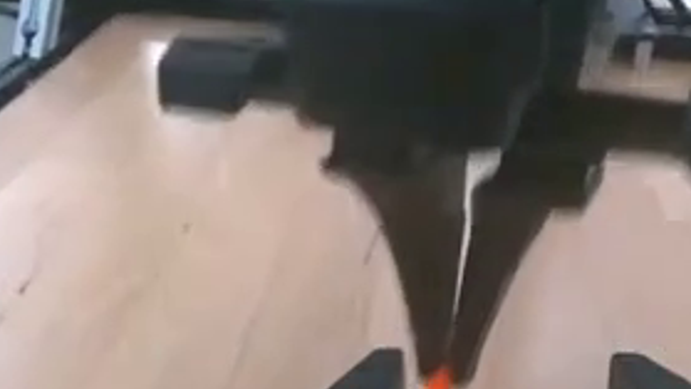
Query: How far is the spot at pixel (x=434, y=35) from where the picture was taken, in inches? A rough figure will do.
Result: I'd estimate 6 inches.
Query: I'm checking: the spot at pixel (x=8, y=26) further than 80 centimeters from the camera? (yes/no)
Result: No.
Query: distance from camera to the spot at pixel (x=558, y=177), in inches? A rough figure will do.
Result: The camera is 9 inches from the spot at pixel (x=558, y=177).
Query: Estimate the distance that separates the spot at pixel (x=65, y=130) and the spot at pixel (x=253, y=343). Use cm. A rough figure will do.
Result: That's roughly 22 centimeters.
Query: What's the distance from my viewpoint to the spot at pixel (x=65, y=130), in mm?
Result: Close to 476 millimeters.
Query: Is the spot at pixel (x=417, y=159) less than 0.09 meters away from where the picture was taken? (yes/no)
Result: No.
